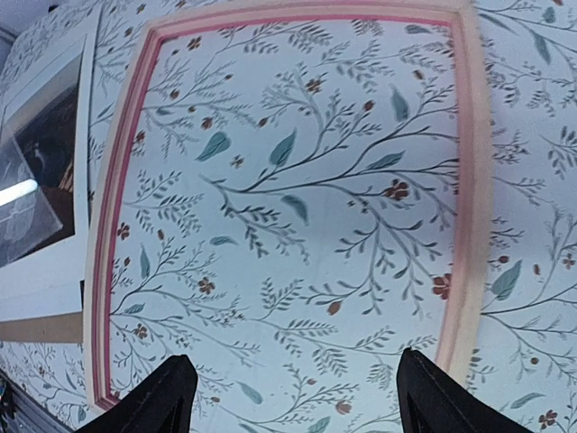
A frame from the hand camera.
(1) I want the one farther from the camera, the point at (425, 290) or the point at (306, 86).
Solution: point at (306, 86)
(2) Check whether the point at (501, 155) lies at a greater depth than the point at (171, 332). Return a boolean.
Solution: False
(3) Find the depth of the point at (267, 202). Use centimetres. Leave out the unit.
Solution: 23.0
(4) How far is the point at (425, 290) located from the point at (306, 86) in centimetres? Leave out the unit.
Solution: 18.0
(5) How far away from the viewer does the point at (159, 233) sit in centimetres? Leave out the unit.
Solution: 25.2
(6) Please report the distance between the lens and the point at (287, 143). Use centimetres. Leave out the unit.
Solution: 23.2
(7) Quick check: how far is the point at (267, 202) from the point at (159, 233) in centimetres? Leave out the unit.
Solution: 10.3
